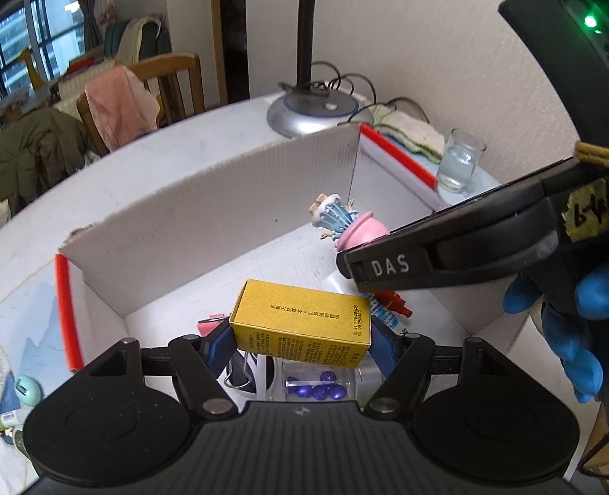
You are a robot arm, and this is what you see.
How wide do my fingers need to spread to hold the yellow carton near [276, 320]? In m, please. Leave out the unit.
0.036
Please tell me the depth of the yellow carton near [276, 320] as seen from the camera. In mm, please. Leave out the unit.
128
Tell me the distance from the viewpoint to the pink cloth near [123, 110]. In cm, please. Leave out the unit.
72.6
